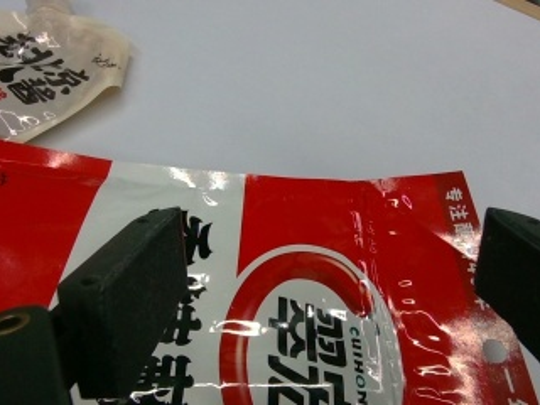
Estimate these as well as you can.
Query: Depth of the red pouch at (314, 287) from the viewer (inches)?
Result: ~6 in.
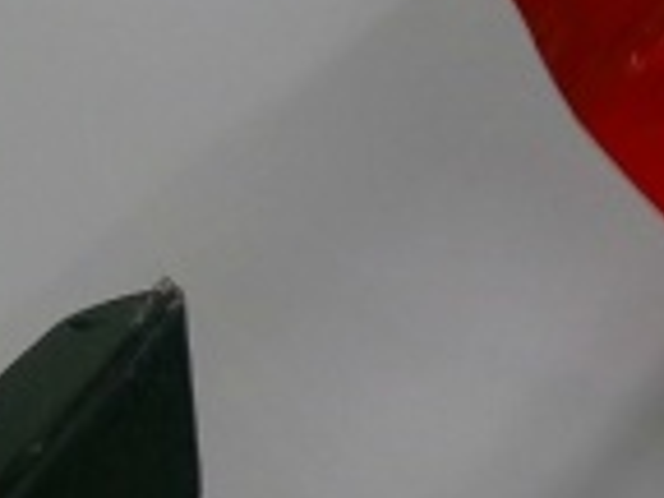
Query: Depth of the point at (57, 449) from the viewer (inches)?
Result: ~3 in.
